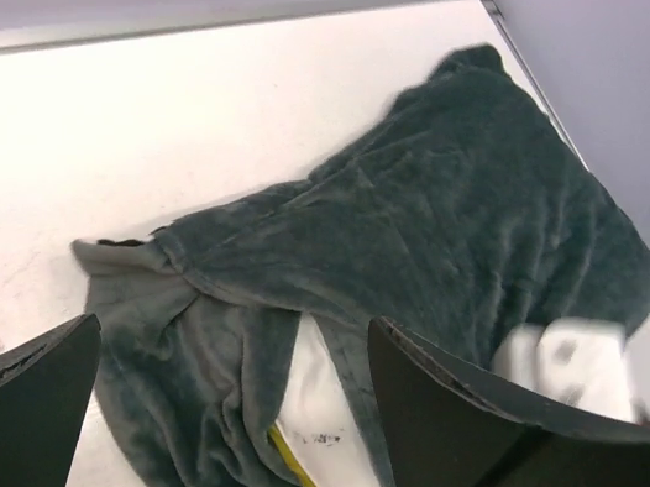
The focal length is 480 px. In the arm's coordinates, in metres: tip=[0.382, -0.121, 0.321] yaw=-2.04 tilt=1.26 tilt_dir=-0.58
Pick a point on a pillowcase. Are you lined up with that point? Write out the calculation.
Pillowcase: pixel (415, 251)
Where the gripper would land if lowered vertically: (140, 398)
Gap right in the picture: about 0.249 m
Gap up in the picture: about 0.146 m
Picture right, in the arm's axes = (cos(yaw), sin(yaw)) = (cos(-2.04), sin(-2.04)) = (-0.452, -0.892)
Picture up, in the arm's axes = (-sin(yaw), cos(yaw)) = (0.892, -0.452)
Move = gap right * picture right + gap up * picture up = 0.249 * (-0.452, -0.892) + 0.146 * (0.892, -0.452) = (0.018, -0.288) m
Goal = tip + move = (0.382, -0.121) + (0.018, -0.288) = (0.400, -0.409) m
Distance to move = sqrt(0.018^2 + (-0.288)^2) = 0.289 m
Lined up (within 0.02 m)? 0.289 >= 0.02, so no
